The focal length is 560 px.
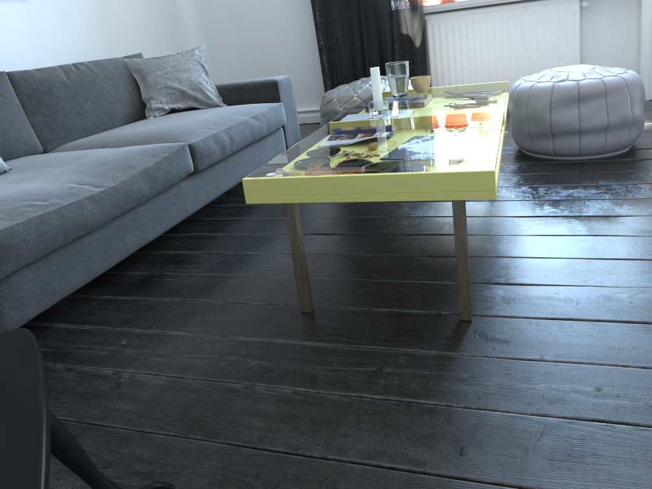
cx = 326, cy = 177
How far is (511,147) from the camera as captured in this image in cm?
291

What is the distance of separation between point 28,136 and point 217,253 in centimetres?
104

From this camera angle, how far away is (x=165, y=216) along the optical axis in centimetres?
206

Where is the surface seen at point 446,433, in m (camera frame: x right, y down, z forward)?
(0.22, 0.47, 1.02)

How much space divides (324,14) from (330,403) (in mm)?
3309

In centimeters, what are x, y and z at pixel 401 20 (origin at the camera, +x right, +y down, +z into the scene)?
(52, -108, 387)

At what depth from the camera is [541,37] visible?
3.75 meters

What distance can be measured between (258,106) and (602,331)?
2046 mm

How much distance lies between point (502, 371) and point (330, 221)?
109 centimetres

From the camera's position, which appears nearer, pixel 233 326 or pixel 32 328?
pixel 233 326

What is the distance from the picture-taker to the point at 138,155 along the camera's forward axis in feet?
6.62

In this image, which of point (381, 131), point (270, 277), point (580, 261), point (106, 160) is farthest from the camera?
point (381, 131)

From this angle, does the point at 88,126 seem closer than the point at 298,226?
No

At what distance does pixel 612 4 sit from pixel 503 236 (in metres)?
2.58

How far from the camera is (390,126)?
820cm

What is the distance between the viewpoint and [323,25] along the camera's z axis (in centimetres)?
404

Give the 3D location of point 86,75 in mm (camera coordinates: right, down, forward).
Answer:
(-1174, -501, 2747)

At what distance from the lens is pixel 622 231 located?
5.78ft

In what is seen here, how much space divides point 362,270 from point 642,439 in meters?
0.90

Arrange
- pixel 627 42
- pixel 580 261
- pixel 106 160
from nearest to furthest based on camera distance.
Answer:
pixel 580 261, pixel 106 160, pixel 627 42

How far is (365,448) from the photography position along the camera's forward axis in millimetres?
1010

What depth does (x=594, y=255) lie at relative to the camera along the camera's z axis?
64.0 inches

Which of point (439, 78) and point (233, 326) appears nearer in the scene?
point (233, 326)
